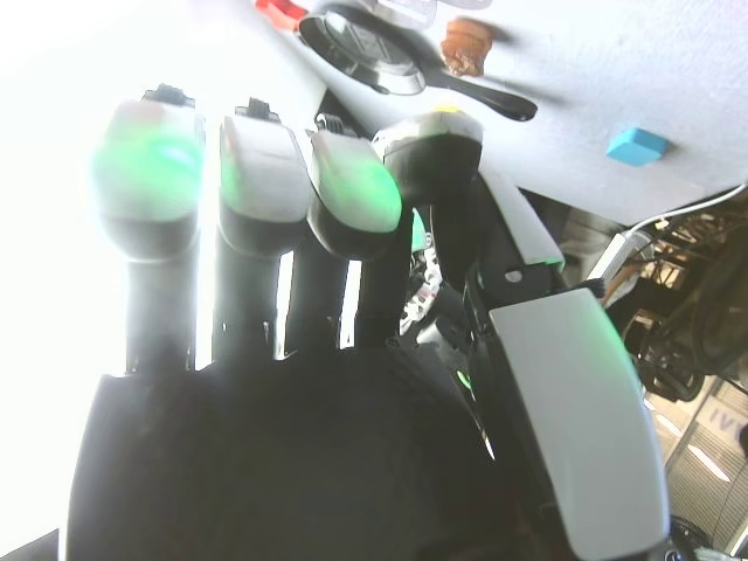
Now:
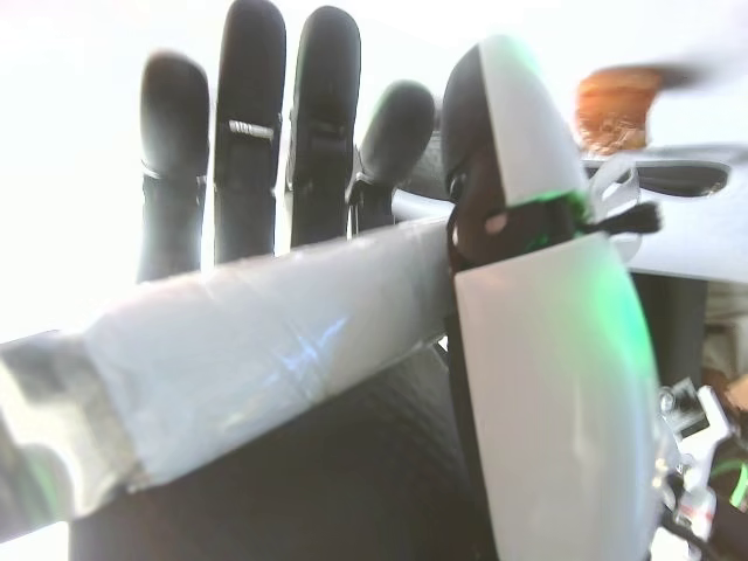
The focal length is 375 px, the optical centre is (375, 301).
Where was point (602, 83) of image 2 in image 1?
[458, 27]
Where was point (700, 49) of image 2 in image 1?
[506, 23]
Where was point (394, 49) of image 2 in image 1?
out of view
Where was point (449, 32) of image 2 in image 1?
out of view
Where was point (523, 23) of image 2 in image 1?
out of view
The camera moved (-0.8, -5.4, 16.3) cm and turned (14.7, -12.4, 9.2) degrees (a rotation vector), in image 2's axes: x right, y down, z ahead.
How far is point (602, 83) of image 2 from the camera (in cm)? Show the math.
Same point in image 1: (458, 27)
Lens distortion: too large to triangulate
Estimated depth ~ 19.5 cm
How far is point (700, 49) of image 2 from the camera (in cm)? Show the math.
Same point in image 1: (506, 23)
Lens distortion: too large to triangulate
Estimated depth ~ 16.3 cm
